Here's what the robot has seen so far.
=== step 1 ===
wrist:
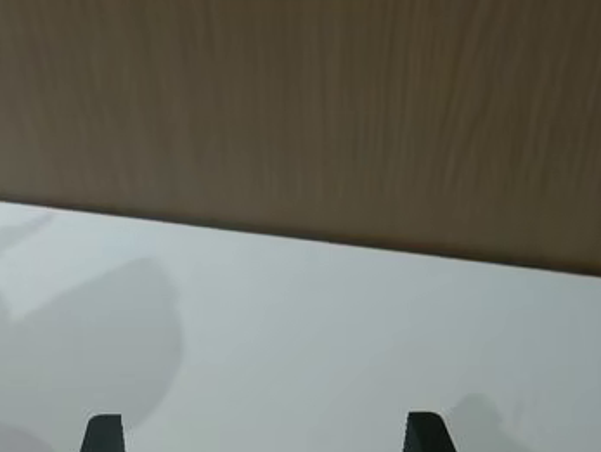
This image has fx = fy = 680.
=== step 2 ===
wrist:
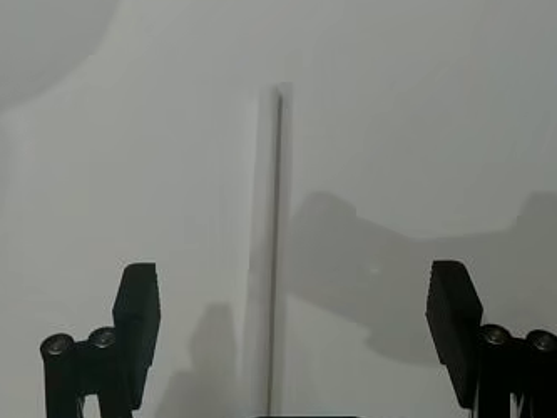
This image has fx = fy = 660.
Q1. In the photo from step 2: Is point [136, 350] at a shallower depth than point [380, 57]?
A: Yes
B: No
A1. A

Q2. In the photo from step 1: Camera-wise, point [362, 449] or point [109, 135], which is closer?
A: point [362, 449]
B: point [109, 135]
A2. A

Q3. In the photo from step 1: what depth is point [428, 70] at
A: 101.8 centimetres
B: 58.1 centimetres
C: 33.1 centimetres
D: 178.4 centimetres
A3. C

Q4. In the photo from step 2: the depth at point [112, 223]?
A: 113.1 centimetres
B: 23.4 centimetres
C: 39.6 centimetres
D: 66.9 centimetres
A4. B

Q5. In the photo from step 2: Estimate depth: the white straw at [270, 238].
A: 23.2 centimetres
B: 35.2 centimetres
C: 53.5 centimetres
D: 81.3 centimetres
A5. A

